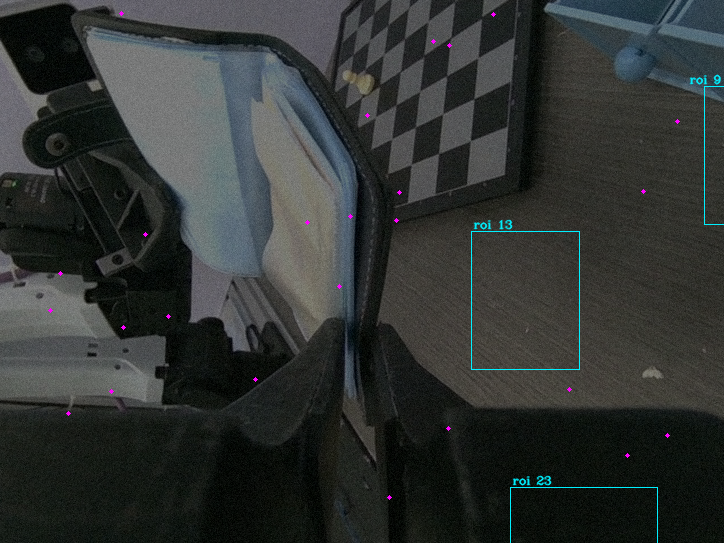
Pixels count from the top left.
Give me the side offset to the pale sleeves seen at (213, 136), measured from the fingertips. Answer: 0.051 m left.
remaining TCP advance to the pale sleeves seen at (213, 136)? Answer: 0.063 m.
